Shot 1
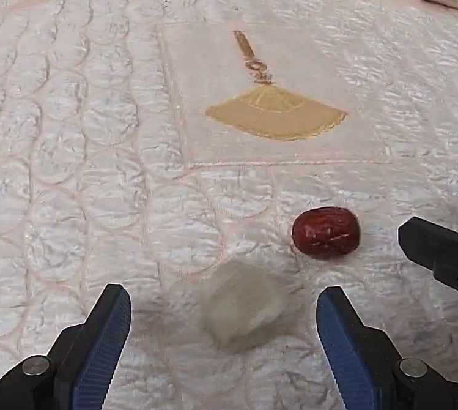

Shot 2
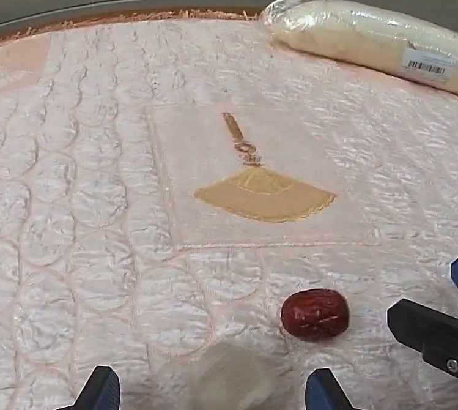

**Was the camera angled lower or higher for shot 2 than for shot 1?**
higher

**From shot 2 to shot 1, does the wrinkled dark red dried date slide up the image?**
yes

